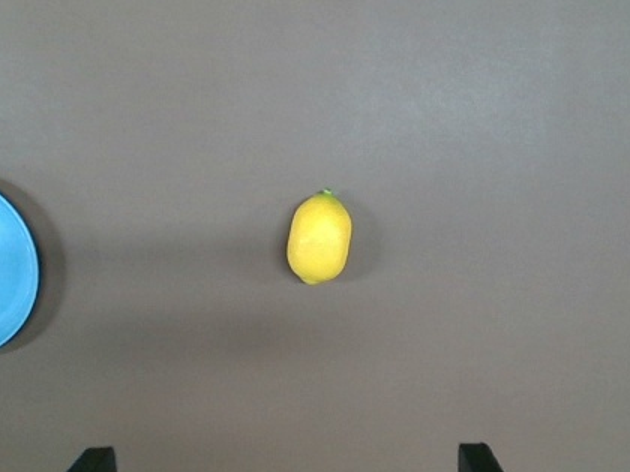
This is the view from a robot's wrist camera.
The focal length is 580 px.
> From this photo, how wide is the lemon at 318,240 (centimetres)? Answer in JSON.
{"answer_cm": 5.8}
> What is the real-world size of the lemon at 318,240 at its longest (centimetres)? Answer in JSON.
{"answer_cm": 9.3}
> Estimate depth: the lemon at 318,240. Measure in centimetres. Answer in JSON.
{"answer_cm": 54.0}
